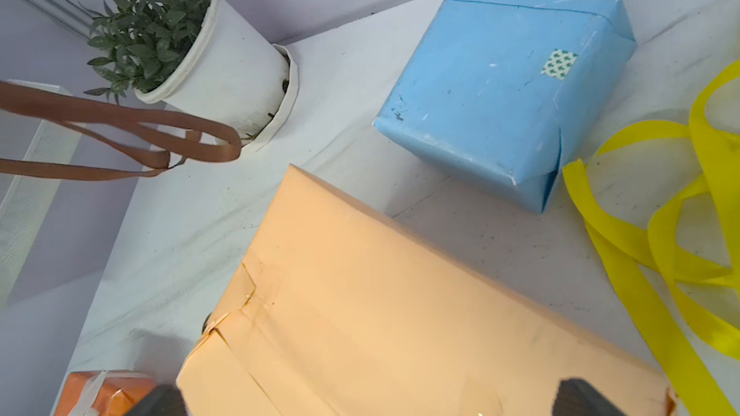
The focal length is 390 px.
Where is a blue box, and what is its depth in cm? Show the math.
Location: (501, 91)
Opposite edges: (430, 25), (595, 119)
Apparent size = √((595 - 430)² + (119 - 25)²) = 190 px
Physical size ≈ 14.4 cm
Depth = focal length × physical size / apparent size = 390 × 14.4 / 190 = 29.6 cm
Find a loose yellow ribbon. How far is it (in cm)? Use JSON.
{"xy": [732, 187], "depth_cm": 22.4}
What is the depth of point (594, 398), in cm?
8.3
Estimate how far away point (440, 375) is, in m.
0.176
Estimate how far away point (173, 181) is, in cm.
66.2
